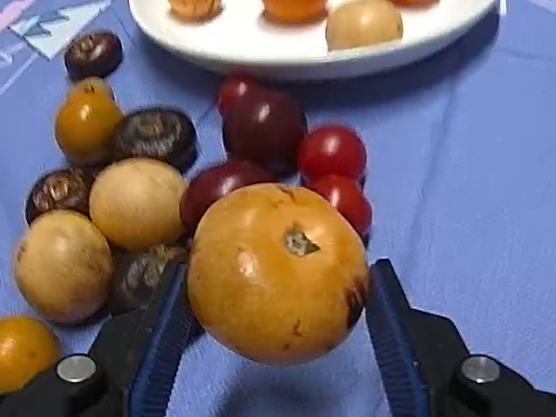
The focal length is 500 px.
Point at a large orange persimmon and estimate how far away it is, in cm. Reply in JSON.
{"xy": [277, 274], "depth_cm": 10.8}
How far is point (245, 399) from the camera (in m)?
0.17
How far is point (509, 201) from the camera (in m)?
0.21
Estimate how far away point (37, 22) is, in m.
0.41
